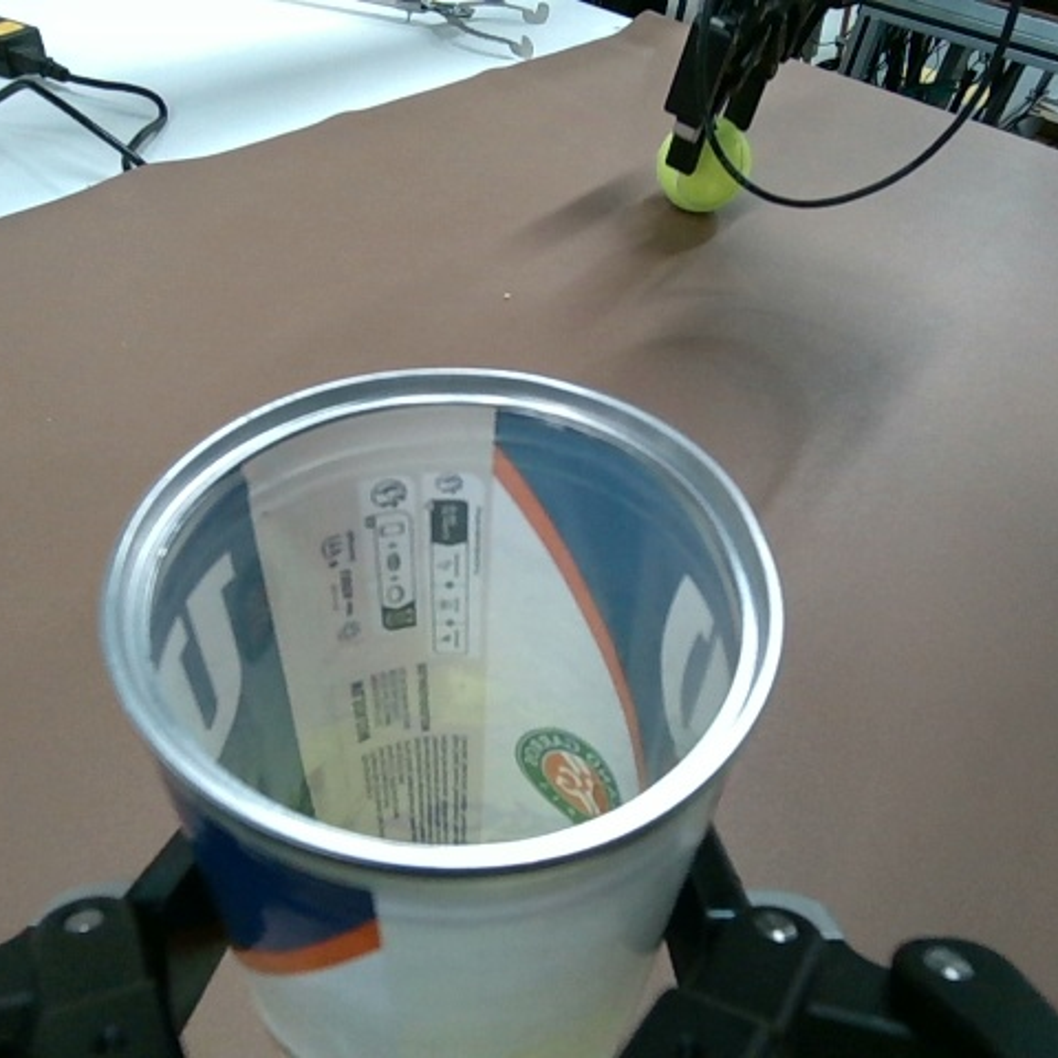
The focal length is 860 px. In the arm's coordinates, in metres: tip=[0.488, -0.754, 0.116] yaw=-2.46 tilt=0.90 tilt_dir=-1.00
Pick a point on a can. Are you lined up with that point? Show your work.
Can: pixel (441, 627)
Going straight down, the gripper lands at: (426, 1040)
Gap right in the image ≈ -0.007 m
Gap up in the image ≈ 0.023 m
Image right, in the arm's axes = (cos(yaw), sin(yaw)) = (cos(-2.46), sin(-2.46)) = (-0.777, -0.630)
Image up, in the arm's axes = (-sin(yaw), cos(yaw)) = (0.630, -0.777)
Move = gap right * image right + gap up * image up = -0.007 * (-0.777, -0.630) + 0.023 * (0.630, -0.777) = (0.020, -0.013) m
Goal = tip + move = (0.488, -0.754) + (0.020, -0.013) = (0.508, -0.767) m
Distance to move = sqrt(0.020^2 + (-0.013)^2) = 0.024 m
Lined up (within 0.02 m)? 0.024 >= 0.02, so no
